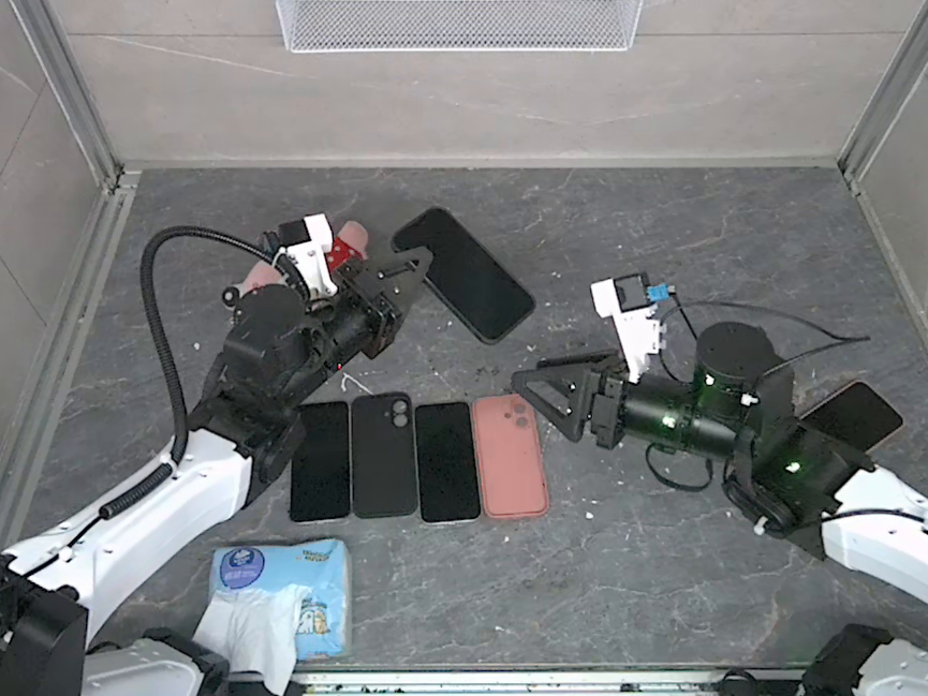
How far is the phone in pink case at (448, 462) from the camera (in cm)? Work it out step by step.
Edges: (445, 403), (450, 521)
Physical size ~ 13.8 cm
Size in the image = sqrt((450 - 445)**2 + (521 - 403)**2) = 118 px
Focal length ~ 780 px
Depth = focal length * physical size / size in the image = 780 * 13.8 / 118 = 91.2 cm
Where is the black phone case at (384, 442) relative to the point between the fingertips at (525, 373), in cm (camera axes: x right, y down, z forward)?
-14.7, 11.7, 19.4
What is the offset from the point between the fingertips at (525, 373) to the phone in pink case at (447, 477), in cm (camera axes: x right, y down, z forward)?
-7.2, 15.2, 17.3
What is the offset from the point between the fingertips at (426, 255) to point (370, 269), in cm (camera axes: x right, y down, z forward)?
-5.1, 1.2, -4.5
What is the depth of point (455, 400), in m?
0.968
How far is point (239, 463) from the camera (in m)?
0.583
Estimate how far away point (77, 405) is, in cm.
97.2
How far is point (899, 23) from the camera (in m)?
1.084
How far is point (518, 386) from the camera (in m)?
0.699
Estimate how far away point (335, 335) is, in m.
0.688
